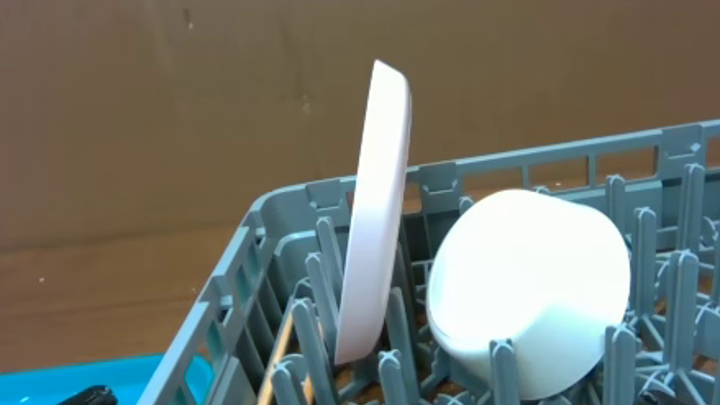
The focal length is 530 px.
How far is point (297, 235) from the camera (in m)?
0.455
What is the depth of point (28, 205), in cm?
68.7
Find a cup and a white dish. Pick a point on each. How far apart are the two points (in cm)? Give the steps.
Cup: pixel (528, 276), depth ≈ 26.5 cm
White dish: pixel (386, 125), depth ≈ 26.1 cm
Gap across the image ≈ 10.3 cm
Depth gap = 26.5 − 26.1 = 0.4 cm
Straight-line distance = √(gap across the image² + depth gap²) = √(10.3² + 0.4²) = 10.3 cm
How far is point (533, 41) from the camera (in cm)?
54.8
